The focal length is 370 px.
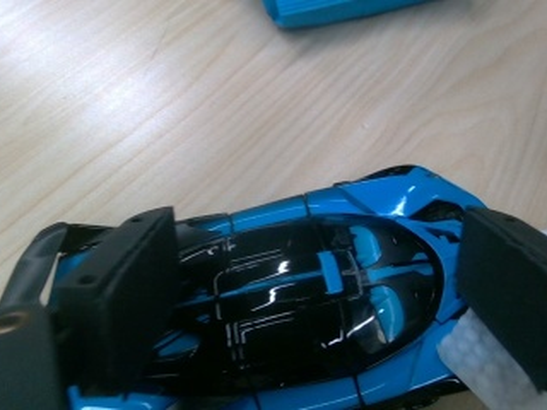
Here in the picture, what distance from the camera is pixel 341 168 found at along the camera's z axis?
0.497 feet

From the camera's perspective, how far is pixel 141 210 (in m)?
0.15

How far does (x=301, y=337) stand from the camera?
8.8 centimetres

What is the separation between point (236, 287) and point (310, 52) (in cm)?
14.3

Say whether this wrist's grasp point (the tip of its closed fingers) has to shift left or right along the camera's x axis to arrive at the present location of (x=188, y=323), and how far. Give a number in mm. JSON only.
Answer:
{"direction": "left", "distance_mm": 32}

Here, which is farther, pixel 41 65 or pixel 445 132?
pixel 41 65

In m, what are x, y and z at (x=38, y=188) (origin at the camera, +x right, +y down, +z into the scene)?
(-0.102, -0.007, 0.163)

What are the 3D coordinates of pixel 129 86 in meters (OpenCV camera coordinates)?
(-0.075, -0.062, 0.193)

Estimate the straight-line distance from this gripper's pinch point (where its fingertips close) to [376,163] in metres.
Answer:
0.05

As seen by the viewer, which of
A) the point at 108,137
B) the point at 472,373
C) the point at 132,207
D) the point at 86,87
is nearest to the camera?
the point at 472,373

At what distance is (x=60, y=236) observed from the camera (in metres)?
0.10

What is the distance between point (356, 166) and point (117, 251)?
0.347ft

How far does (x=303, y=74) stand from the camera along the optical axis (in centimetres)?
18.3

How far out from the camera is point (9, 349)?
52mm

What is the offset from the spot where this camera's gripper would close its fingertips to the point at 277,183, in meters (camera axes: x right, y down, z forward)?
(-0.010, -0.016, 0.038)

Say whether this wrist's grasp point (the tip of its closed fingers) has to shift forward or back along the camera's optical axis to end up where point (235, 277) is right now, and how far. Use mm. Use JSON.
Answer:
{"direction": "back", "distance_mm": 18}

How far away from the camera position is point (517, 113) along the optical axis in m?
0.16

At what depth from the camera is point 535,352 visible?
0.06 meters

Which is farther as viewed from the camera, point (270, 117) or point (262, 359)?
point (270, 117)

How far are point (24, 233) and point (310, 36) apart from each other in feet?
0.54

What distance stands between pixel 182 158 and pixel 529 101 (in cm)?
15.4

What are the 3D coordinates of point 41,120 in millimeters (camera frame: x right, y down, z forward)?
(-115, -42, 186)

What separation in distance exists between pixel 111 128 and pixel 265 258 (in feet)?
0.40

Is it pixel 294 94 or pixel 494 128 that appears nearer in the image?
pixel 494 128

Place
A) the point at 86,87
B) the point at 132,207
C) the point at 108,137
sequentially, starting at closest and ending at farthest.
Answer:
the point at 132,207 → the point at 108,137 → the point at 86,87

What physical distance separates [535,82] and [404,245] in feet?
0.40

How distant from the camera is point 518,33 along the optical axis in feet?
0.60
